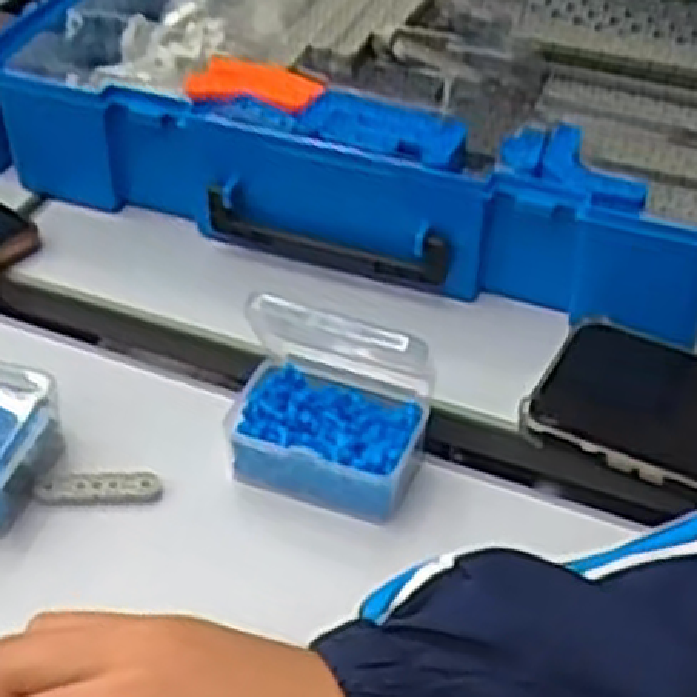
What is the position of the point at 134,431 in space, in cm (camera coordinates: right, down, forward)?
(-9.0, 3.6, 51.9)

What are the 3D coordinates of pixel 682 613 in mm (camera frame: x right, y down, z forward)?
(109, 86, 389)

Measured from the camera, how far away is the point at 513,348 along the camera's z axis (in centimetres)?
58.4

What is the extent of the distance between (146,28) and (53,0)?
55 mm

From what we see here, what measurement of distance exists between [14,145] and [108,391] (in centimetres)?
17.4

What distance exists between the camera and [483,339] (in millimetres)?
584

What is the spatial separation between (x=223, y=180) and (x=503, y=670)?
1.041 feet

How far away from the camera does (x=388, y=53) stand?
654mm

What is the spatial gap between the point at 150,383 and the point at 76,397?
3.2cm

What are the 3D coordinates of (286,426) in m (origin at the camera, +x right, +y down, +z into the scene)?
(-0.025, 0.032, 0.494)

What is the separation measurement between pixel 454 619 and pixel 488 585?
2.0 centimetres

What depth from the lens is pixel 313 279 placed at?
0.602 m

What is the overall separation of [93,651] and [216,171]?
29.4cm

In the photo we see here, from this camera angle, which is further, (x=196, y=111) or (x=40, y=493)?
(x=196, y=111)

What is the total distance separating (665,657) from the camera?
372 mm

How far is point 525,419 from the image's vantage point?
51.9 cm

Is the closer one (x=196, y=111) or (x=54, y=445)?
(x=54, y=445)

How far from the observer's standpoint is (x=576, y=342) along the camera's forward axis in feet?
1.818

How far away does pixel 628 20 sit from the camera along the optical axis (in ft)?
2.251

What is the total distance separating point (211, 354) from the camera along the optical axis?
1.915 feet
